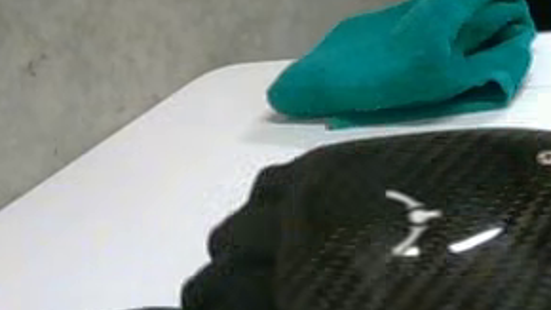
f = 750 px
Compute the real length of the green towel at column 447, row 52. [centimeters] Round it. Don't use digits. twenty-two centimetres
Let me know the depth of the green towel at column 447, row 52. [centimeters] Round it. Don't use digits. fifty-nine centimetres
